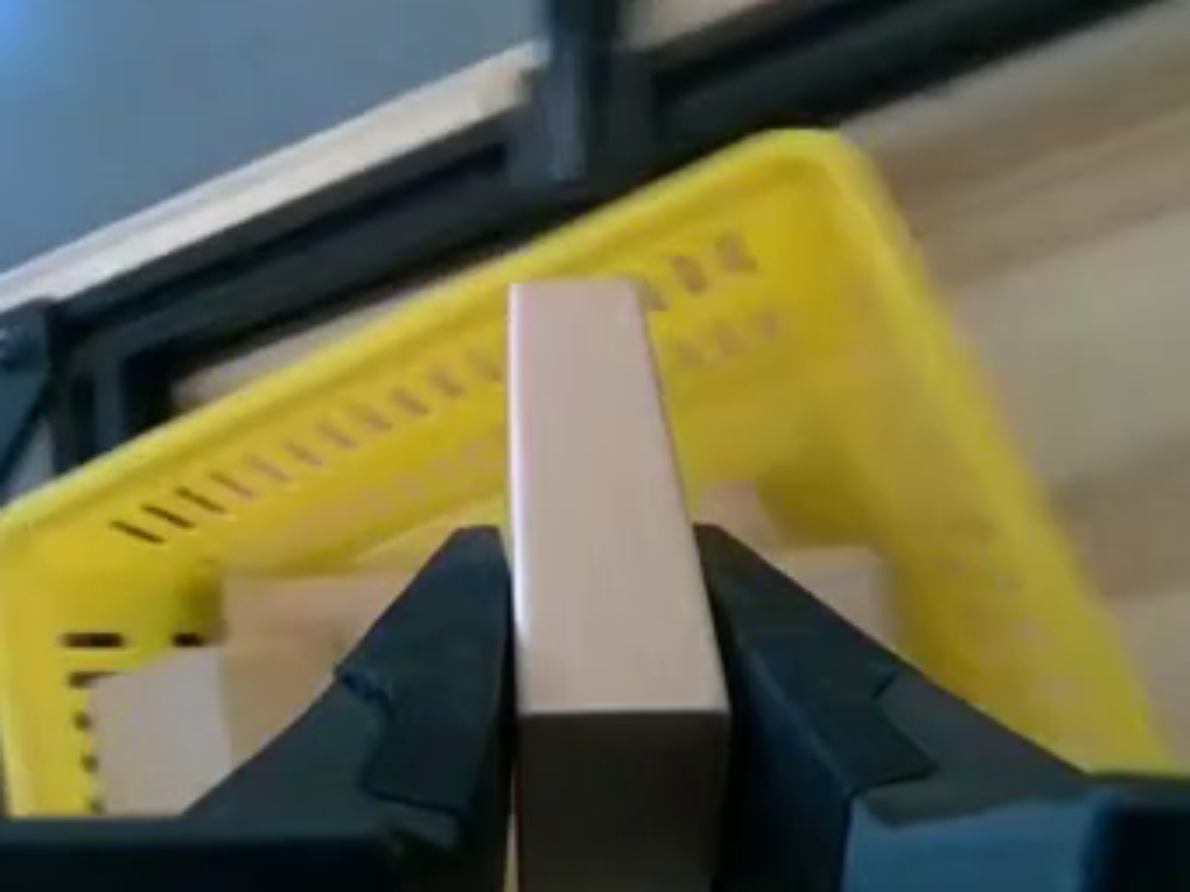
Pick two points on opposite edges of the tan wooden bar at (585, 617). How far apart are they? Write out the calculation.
Physical size ≈ 1.4 cm
Edges: (512, 620), (708, 613)
Size in pixels = √((708 - 512)² + (620 - 613)²) = 196 px
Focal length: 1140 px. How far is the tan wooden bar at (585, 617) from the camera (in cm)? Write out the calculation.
Depth = focal length × physical size / size in pixels = 1140 × 1.4 / 196 = 8.1 cm
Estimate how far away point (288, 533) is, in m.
0.212
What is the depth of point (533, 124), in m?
0.202
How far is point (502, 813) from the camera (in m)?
0.074
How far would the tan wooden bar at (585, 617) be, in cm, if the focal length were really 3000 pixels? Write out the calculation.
Depth = focal length × physical size / size in pixels = 3000 × 1.4 / 196 = 21.4 cm
